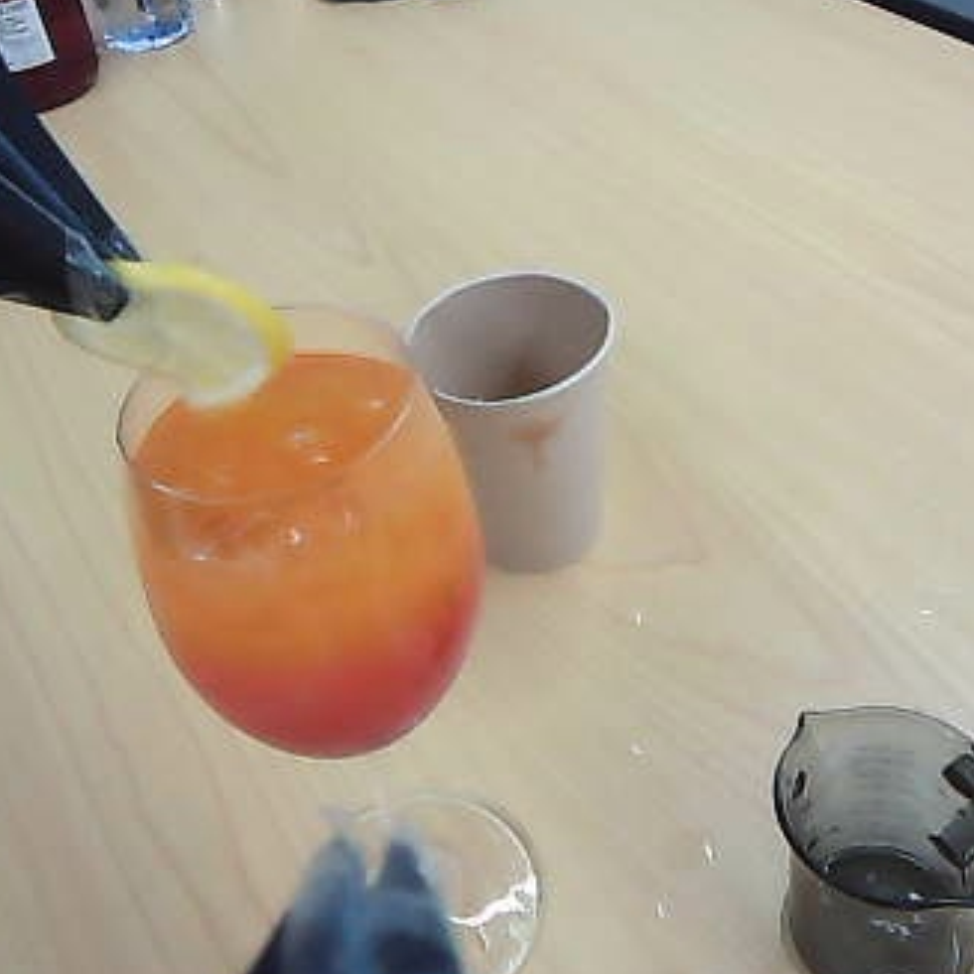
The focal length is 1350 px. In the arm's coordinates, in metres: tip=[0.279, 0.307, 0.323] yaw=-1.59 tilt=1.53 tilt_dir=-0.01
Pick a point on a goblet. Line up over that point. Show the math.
Goblet: pixel (314, 558)
Spot straight below the gripper: below the picture
Gap right in the picture ≈ -0.042 m
Gap up in the picture ≈ 0.144 m
Picture right, in the arm's axes = (cos(yaw), sin(yaw)) = (cos(-1.59), sin(-1.59)) = (-0.019, -1.000)
Picture up, in the arm's axes = (-sin(yaw), cos(yaw)) = (1.000, -0.019)
Move = gap right × picture right + gap up × picture up = -0.042 × (-0.019, -1.000) + 0.144 × (1.000, -0.019) = (0.145, 0.039) m
Goal = tip + move = (0.279, 0.307) + (0.145, 0.039) = (0.424, 0.346) m
Distance to move = √(0.145² + 0.039²) = 0.150 m
Lined up to begin with (within 0.02 m)? 0.150 ≥ 0.02, so no
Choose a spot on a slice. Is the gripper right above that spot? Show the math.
Slice: pixel (204, 332)
Spot straight below the gripper: below the picture
Gap right in the picture ≈ -0.067 m
Gap up in the picture ≈ 0.185 m
Picture right, in the arm's axes = (cos(yaw), sin(yaw)) = (cos(-1.59), sin(-1.59)) = (-0.019, -1.000)
Picture up, in the arm's axes = (-sin(yaw), cos(yaw)) = (1.000, -0.019)
Move = gap right × picture right + gap up × picture up = -0.067 × (-0.019, -1.000) + 0.185 × (1.000, -0.019) = (0.186, 0.063) m
Goal = tip + move = (0.279, 0.307) + (0.186, 0.063) = (0.465, 0.370) m
Distance to move = √(0.186² + 0.063²) = 0.196 m
Lined up (within 0.02 m)? 0.196 ≥ 0.02, so no
